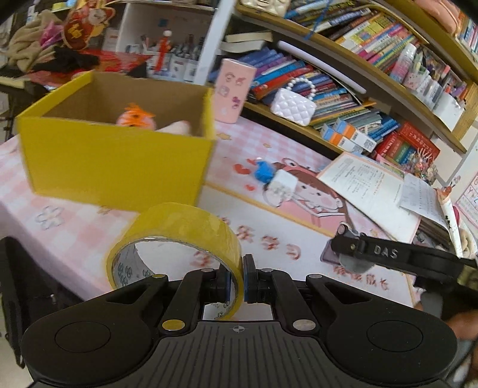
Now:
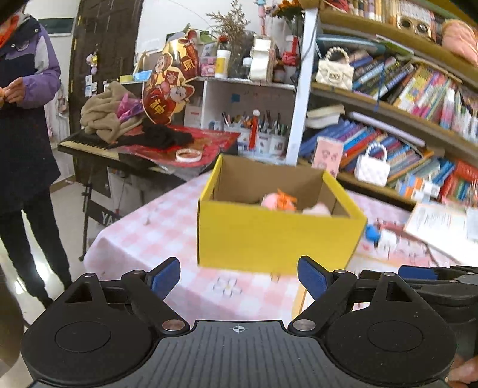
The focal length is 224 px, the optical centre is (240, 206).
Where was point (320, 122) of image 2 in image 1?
[239, 47]
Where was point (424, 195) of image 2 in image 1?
[355, 146]
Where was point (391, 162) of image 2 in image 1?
[320, 102]
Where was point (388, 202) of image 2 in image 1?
[308, 145]
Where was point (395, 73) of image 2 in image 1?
[345, 11]
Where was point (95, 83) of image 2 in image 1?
[36, 13]
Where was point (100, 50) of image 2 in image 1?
out of view
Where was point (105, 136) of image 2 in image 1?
[22, 65]
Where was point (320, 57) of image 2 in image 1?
out of view
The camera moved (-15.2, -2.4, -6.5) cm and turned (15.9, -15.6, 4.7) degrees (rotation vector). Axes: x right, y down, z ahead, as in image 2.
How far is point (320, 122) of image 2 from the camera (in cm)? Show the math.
Match in image 1: (239, 47)
Lens distortion: too large to triangulate
Depth ≈ 70.8 cm
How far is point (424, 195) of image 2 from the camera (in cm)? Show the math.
Match in image 1: (355, 146)
Lens distortion: too large to triangulate
Depth ≈ 61.1 cm
